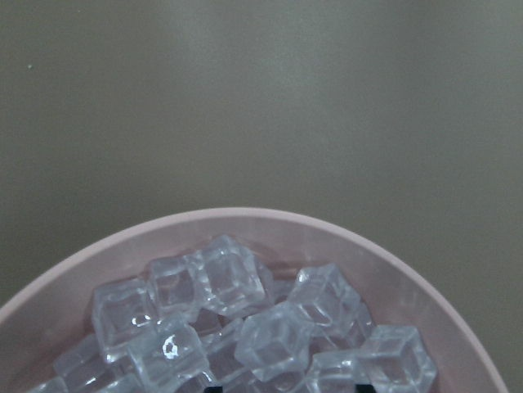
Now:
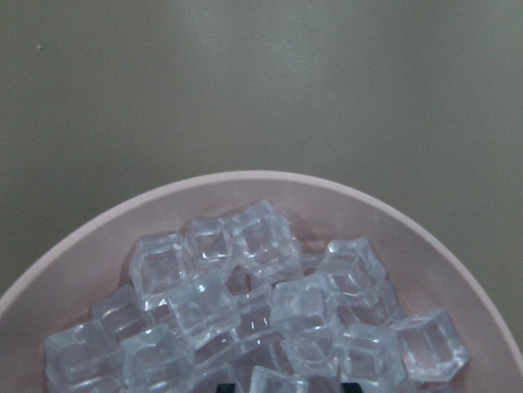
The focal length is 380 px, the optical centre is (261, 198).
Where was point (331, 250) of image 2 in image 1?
[301, 278]
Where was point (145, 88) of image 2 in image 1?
[134, 106]
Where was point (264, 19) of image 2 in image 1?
[257, 33]
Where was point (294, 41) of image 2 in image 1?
[288, 55]
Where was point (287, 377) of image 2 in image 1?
out of view
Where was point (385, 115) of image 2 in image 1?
[381, 131]
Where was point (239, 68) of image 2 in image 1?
[229, 84]
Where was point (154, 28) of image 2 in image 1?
[146, 45]
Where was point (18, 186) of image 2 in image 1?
out of view
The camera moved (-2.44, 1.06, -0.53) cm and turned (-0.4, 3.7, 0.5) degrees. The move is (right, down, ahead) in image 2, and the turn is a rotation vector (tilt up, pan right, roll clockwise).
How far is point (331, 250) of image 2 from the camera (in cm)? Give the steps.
Match in image 1: (301, 278)
Lens distortion: small
Without the rotation = (301, 278) rotated by (0.4, -3.7, -0.5) degrees = (277, 275)
Parallax in x = 277 − 331 = -54 px
Pixels from centre = 277 − 261 = 16 px
Depth = (focal length × move right − pixels from centre × move ahead) / parallax = (380 × (-2.44) − 16 × (-0.53)) / (-54) = (-927.2 − (-8.48)) / (-54) = -918.72 / (-54) = 17.0 cm
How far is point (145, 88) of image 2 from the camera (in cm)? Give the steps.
Match in image 1: (134, 106)
Lens distortion: small
Without the rotation = (134, 106) rotated by (0.4, -3.7, -0.5) degrees = (105, 102)
Parallax in x = 105 − 145 = -40 px
Pixels from centre = 105 − 261 = -156 px
Depth = (focal length × move right − pixels from centre × move ahead) / parallax = (380 × (-2.44) − (-156) × (-0.53)) / (-40) = (-927.2 − 82.68) / (-40) = -1009.88 / (-40) = 25.2 cm
